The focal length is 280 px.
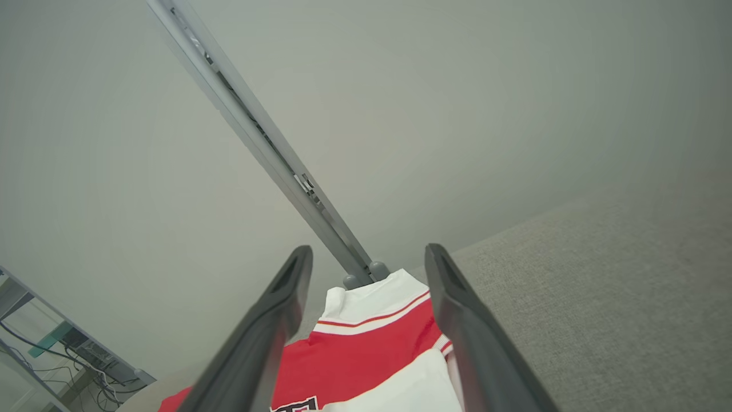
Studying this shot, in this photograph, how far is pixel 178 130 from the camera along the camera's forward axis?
568 millimetres

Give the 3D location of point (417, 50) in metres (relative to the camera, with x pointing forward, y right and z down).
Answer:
(0.458, 0.085, -0.295)

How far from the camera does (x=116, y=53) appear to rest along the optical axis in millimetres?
504

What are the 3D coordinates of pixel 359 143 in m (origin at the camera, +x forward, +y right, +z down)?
(0.549, -0.012, -0.167)

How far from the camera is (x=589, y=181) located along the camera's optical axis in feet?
1.738

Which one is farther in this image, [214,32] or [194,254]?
[194,254]

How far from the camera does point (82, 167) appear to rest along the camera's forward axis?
0.635 m

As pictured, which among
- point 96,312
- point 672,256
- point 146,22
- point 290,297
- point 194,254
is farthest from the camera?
point 96,312

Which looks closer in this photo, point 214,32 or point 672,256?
point 672,256

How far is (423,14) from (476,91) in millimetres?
149

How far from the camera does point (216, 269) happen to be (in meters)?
0.745

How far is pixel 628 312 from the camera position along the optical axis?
18.0cm

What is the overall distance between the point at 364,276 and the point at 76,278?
2.921ft

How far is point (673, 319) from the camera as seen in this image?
16.2cm

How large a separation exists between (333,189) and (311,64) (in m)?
0.235

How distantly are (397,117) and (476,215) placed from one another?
0.260m

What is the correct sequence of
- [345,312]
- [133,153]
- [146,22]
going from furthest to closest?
[133,153]
[146,22]
[345,312]

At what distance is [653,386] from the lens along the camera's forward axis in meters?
0.142

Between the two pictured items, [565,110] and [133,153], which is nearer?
[565,110]

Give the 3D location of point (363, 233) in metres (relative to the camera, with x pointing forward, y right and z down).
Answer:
(0.654, -0.004, 0.008)

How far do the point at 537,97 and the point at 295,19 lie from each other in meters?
0.425

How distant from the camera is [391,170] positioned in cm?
56.8

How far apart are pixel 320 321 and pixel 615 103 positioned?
588 millimetres
